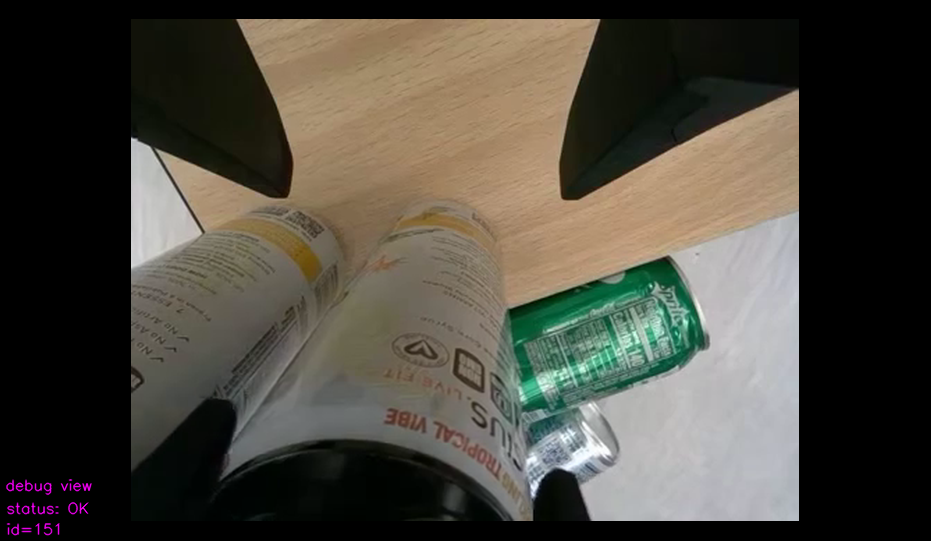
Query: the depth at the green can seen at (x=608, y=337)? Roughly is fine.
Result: 208 mm
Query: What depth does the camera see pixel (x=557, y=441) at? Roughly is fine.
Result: 249 mm
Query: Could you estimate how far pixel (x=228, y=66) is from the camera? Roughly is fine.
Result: 82 mm
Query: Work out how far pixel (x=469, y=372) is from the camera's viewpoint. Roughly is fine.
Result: 88 mm
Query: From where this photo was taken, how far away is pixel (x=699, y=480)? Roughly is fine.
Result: 311 mm
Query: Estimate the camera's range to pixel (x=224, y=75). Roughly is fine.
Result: 81 mm
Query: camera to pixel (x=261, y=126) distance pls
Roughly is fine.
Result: 95 mm
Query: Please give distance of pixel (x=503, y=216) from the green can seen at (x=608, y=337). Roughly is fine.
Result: 75 mm
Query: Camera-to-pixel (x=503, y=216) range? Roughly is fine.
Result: 205 mm
